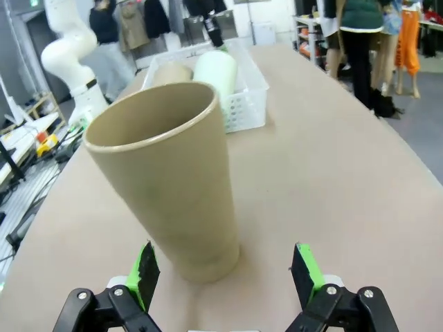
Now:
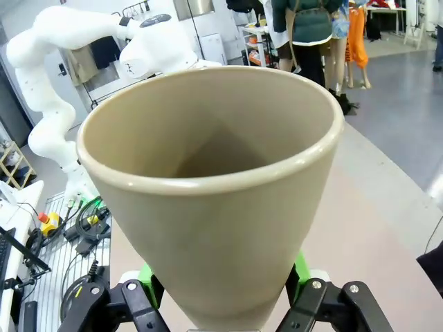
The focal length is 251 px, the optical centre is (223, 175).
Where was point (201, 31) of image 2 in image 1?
[255, 17]
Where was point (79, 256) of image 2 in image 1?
[58, 175]
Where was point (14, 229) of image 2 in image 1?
[14, 149]
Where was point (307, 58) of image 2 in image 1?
[355, 47]
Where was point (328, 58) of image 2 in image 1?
[377, 54]
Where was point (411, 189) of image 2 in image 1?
out of view
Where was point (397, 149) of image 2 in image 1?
[437, 160]
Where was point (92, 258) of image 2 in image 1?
hidden
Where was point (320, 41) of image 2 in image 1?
[369, 30]
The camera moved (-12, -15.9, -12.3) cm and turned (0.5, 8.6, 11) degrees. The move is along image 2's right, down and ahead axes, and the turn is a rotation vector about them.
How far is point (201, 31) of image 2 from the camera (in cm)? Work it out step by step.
Match in image 1: (255, 17)
Lens distortion: too large to triangulate
Depth by eye: about 344.1 cm
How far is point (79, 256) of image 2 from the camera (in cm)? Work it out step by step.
Match in image 1: (58, 175)
Lens distortion: too large to triangulate
Depth by eye: about 73.0 cm
